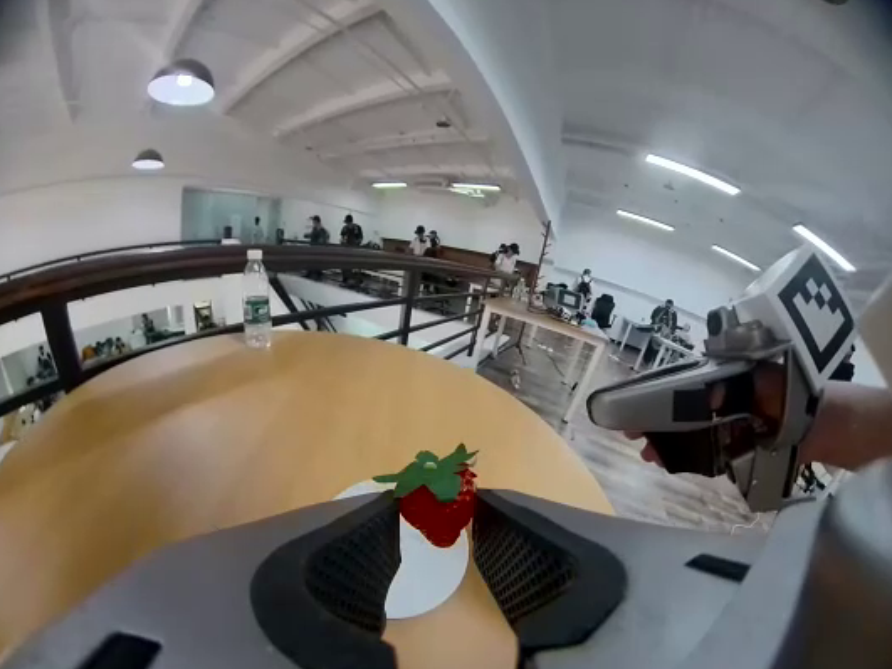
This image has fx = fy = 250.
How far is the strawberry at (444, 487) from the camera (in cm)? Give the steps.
Real span ≈ 3.4 cm
Edge pixels: (405, 517), (470, 468)
Span in the image = sqrt((470 - 405)^2 + (517 - 468)^2) = 81 px
Depth = focal length * real span / span in the image = 250 * 3.4 / 81 = 10.5 cm
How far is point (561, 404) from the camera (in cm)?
232.3
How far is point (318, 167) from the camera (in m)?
5.460
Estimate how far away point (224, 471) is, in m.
0.250
